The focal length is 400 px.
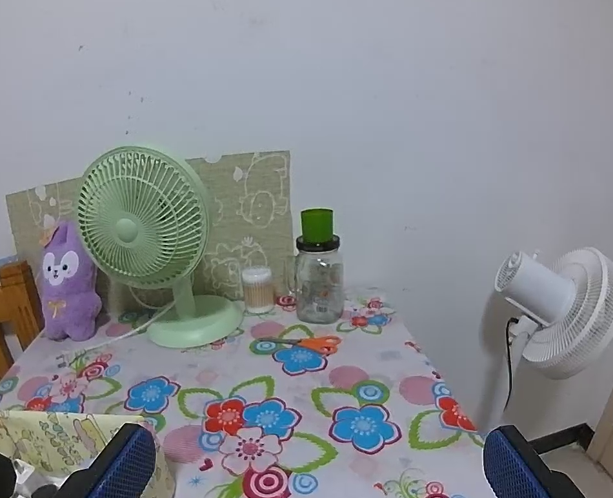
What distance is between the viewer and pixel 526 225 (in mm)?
820

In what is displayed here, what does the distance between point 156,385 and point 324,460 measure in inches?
10.78

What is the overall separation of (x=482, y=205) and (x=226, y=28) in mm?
623

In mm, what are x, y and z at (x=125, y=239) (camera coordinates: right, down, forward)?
(-247, -21, 507)

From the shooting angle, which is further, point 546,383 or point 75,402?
point 546,383

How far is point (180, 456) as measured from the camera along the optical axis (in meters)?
0.38

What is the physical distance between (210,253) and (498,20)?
2.551 feet

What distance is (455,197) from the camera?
0.78 metres

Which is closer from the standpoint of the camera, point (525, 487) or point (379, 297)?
point (525, 487)

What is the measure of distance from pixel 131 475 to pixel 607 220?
1.14 m

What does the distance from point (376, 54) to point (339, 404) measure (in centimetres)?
61.2

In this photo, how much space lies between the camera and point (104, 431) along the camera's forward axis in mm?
302

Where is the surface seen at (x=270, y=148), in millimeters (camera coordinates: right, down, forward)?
(-66, -186, 716)

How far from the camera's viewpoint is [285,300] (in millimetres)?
761

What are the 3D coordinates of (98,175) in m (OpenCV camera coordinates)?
(-0.289, -0.112, 0.499)

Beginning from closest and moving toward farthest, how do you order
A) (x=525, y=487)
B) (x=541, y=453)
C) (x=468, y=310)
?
1. (x=525, y=487)
2. (x=468, y=310)
3. (x=541, y=453)

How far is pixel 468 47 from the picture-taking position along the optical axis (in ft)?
2.27

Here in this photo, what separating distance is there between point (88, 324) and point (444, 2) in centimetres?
92.4

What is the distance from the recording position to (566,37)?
0.69 metres

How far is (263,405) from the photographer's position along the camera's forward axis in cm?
46.2

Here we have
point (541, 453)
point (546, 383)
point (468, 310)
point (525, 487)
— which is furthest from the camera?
point (541, 453)

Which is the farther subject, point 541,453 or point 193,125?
point 541,453

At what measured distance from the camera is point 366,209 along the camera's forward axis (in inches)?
30.36
